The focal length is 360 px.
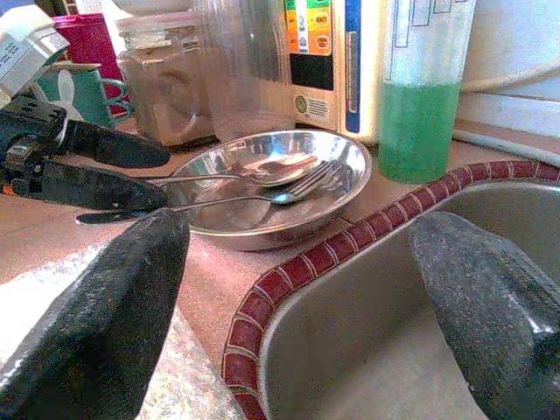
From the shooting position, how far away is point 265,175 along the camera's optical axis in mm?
314

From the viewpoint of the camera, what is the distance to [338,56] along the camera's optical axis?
0.33 metres

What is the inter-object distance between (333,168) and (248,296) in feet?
0.47

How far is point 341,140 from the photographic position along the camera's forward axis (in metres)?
0.30

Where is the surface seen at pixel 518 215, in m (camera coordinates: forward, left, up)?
(0.325, -0.221, -0.010)

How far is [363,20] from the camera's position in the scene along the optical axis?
0.30 m

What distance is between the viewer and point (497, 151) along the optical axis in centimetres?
35.1

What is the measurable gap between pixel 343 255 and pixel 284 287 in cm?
5.2

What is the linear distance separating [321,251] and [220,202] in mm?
94

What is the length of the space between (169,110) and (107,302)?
379mm

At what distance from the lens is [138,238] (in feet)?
0.26

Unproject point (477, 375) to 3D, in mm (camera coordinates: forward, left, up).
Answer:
(71, -40, -35)

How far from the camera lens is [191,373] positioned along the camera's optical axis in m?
0.15

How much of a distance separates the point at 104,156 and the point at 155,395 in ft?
0.66

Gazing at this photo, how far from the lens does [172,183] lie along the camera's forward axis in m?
0.28

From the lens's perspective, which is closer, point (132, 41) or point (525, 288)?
point (525, 288)

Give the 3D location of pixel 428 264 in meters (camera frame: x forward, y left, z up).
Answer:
(0.090, -0.038, -0.015)

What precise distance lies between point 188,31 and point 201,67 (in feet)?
0.13

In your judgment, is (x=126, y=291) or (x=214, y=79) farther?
(x=214, y=79)

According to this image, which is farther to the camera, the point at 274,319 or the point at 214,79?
the point at 214,79

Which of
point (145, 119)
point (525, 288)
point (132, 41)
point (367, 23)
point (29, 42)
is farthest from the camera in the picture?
point (145, 119)

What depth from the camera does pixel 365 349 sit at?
0.31 metres

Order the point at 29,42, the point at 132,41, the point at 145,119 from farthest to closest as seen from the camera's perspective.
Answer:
the point at 145,119 → the point at 132,41 → the point at 29,42
